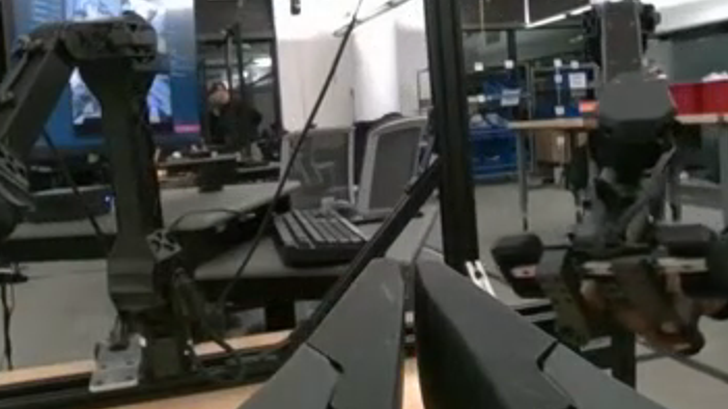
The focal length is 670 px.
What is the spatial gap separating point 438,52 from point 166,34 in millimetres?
987

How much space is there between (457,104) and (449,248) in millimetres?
173

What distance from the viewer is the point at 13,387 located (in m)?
0.758

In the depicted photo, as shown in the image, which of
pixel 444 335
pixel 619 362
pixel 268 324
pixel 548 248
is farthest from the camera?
pixel 268 324

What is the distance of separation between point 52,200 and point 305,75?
3.950m

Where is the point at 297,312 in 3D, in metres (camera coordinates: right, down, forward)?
(-0.106, 0.169, 1.075)

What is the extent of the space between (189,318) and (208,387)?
78mm

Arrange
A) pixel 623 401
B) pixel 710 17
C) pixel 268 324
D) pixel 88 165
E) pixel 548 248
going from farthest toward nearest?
pixel 710 17 → pixel 88 165 → pixel 268 324 → pixel 548 248 → pixel 623 401

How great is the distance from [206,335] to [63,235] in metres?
0.480

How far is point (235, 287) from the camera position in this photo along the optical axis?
1049mm

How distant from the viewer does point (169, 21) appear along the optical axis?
1583 mm

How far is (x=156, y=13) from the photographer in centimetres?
152.2

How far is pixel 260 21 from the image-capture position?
508.0 cm

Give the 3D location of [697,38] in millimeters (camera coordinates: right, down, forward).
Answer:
(2693, -1344, 5432)

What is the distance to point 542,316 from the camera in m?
0.860

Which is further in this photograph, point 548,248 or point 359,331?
point 548,248

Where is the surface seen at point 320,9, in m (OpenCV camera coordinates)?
(-0.339, -1.510, 5.117)

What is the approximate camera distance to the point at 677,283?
0.506 m

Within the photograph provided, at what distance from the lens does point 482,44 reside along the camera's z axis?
5325 millimetres

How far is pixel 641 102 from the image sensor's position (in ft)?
1.660

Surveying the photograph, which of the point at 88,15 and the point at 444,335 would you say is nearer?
the point at 444,335

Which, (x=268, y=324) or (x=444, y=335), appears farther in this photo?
(x=268, y=324)

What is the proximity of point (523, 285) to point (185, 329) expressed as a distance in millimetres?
403
